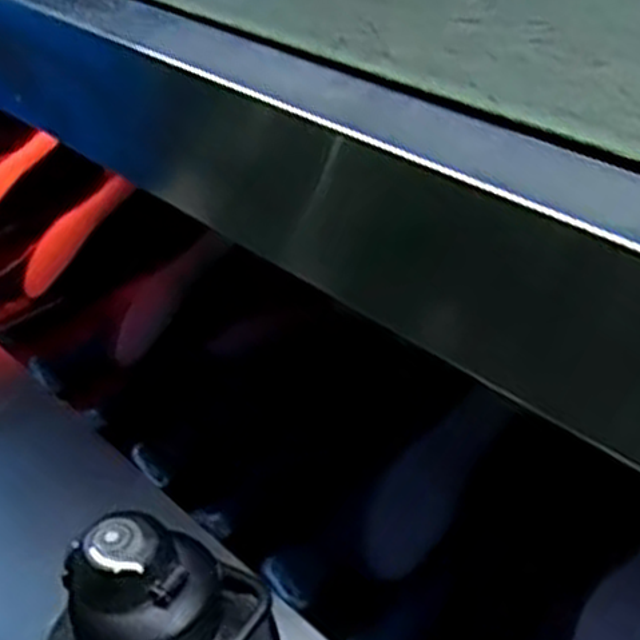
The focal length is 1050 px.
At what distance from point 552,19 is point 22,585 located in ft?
1.914

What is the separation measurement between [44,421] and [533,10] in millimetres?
666

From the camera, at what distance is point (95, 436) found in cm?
101.8

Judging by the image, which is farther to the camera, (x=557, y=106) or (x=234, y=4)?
(x=234, y=4)

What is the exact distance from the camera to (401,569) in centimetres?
84.0

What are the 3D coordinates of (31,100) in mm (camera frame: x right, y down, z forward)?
(-195, -148, 698)

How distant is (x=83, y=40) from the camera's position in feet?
1.898

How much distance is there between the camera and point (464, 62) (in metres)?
0.499

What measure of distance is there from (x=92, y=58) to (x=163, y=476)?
481mm

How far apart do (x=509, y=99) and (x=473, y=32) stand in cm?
8.4

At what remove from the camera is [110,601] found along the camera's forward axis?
52.0 cm

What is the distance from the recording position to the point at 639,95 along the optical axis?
45.4cm

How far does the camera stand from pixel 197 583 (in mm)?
526

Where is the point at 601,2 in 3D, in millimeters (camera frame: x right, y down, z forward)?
(148, -167, 551)

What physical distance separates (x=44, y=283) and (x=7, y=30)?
589 millimetres

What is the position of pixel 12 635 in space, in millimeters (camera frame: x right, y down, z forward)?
(-223, 228, 769)

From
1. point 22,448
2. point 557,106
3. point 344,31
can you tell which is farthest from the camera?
point 22,448

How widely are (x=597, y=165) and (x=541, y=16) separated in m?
0.159

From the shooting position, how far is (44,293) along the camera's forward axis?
48.46 inches

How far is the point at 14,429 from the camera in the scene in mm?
1007

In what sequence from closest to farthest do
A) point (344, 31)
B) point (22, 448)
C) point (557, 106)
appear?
point (557, 106), point (344, 31), point (22, 448)
